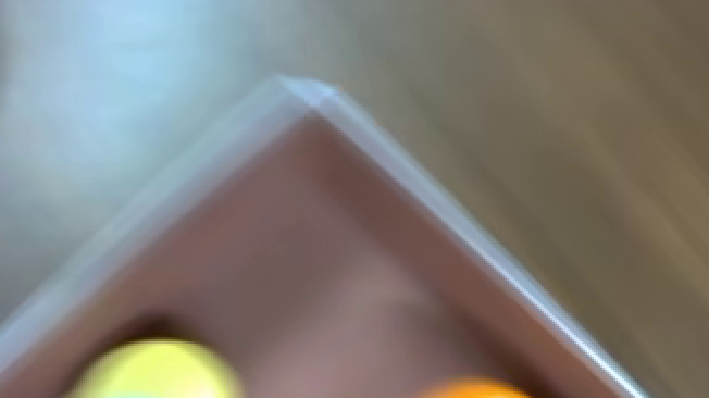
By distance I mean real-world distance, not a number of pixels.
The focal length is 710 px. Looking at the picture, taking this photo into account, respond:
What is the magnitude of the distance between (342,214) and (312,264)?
0.024 meters

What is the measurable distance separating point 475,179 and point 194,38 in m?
0.135

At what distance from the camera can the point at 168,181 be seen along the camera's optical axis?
0.298 meters

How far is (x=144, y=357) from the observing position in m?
0.265

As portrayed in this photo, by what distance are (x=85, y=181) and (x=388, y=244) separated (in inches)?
4.84

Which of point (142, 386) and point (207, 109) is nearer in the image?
point (142, 386)

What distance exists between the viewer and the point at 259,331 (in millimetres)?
283

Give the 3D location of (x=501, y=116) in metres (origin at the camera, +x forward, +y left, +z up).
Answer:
(0.320, -0.068, 0.038)

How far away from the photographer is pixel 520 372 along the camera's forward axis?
26.5 cm

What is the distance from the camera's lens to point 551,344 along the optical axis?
0.215 metres

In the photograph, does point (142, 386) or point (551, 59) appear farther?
point (551, 59)

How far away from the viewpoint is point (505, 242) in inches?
11.99

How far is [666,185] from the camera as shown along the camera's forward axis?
31.9 cm

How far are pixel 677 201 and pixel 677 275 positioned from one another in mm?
36

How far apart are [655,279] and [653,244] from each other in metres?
0.016

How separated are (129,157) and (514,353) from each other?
0.172 metres

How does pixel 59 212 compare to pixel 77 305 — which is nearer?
pixel 77 305

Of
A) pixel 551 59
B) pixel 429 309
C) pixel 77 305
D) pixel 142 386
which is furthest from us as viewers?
pixel 551 59

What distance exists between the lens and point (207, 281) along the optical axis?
0.284m

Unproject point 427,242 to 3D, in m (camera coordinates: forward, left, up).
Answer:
(0.234, -0.025, -0.015)

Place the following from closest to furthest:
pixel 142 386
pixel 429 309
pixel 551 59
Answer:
1. pixel 142 386
2. pixel 429 309
3. pixel 551 59

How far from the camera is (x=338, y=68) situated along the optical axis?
1.043 feet

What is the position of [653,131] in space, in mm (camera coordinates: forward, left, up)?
(326, -144, 33)
